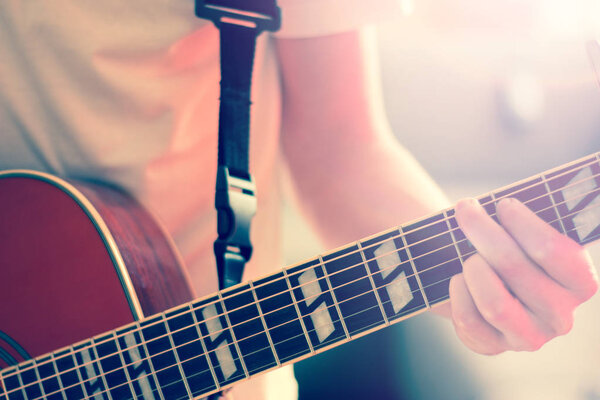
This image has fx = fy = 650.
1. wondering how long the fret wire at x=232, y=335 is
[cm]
5.1
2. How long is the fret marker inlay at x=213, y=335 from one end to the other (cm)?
4.2
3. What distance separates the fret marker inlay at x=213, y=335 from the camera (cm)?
37.4
